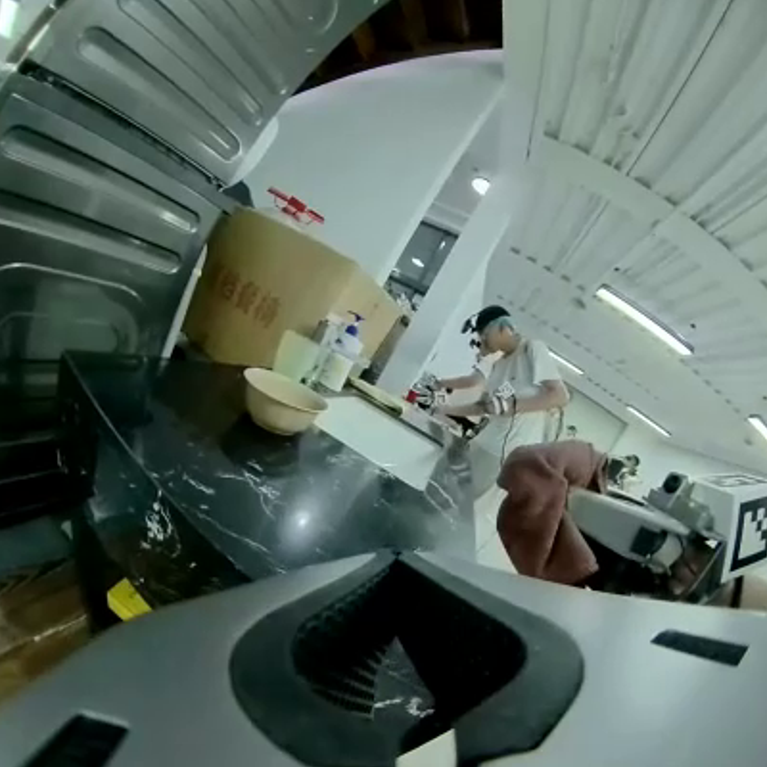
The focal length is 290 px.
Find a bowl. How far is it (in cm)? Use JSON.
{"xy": [280, 403], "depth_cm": 32.4}
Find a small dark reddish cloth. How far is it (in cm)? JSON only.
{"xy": [545, 545], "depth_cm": 17.1}
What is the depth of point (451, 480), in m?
0.552
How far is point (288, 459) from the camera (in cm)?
31.6
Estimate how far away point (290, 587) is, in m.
0.075
